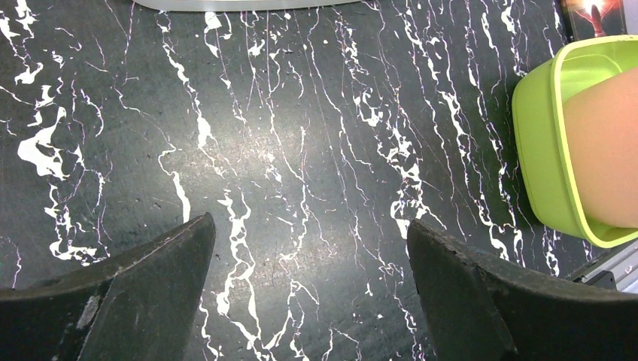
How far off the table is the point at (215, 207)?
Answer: 0.0 inches
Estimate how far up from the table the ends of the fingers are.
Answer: 7.1 inches
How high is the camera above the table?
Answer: 12.5 inches
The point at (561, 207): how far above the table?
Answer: 2.1 inches
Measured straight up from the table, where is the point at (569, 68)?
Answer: 1.6 inches
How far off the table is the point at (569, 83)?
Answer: 1.3 inches
